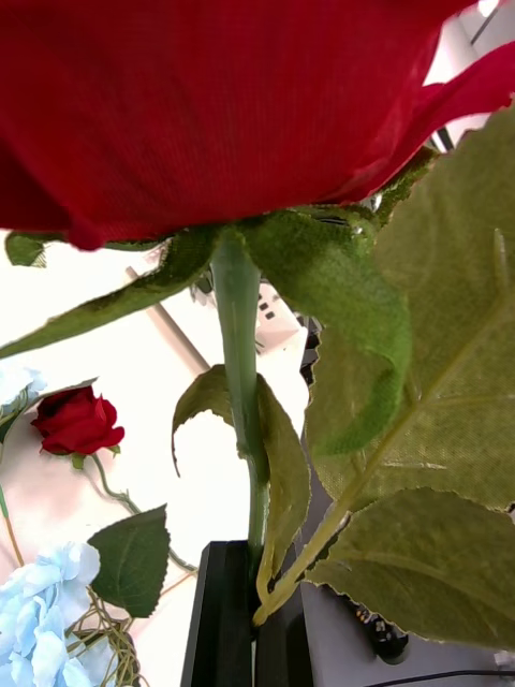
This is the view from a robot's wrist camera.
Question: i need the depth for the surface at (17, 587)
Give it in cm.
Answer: 34 centimeters.

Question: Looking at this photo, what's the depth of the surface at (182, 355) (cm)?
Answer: 73 centimeters.

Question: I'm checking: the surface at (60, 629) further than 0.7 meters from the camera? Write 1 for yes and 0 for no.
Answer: 0

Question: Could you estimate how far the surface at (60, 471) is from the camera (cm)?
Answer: 44 centimeters.

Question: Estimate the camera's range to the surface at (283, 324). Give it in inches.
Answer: 38 inches.

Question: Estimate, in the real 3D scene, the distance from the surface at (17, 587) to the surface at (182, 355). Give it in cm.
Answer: 43 centimeters.

